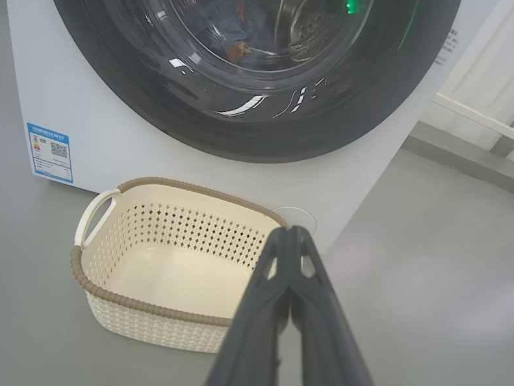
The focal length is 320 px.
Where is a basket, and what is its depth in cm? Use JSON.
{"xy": [164, 260], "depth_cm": 56.3}
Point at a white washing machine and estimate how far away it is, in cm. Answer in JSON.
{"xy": [230, 71], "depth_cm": 48.7}
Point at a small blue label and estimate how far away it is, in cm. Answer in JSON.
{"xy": [48, 141], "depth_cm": 52.0}
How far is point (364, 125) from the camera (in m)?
0.43
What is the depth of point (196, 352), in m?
0.47
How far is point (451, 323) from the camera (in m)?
0.70
